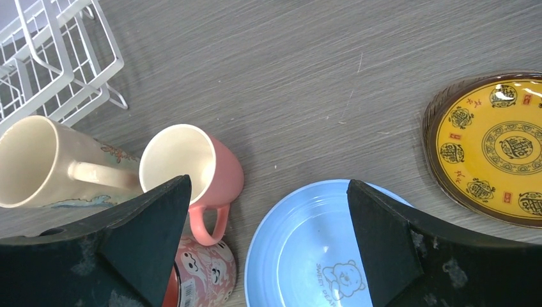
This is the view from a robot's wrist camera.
<question>With respect to the gripper's fingertips, which is farther: the plain pink mug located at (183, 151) or the yellow patterned plate located at (484, 132)?</question>
<answer>The yellow patterned plate</answer>
<question>Hey, can you tell me whether the gripper is to the left of the light-blue plate located at (303, 267)? True or false?</question>
<answer>True</answer>
<question>In the image, is the light-blue plate located at (303, 267) up or down from the yellow patterned plate located at (484, 132)?</question>
<answer>Down</answer>
<question>With a forward move of 0.023 meters, do the fingertips end up short of where they'd be level with the light-blue plate located at (303, 267)? True or false?</question>
<answer>False</answer>
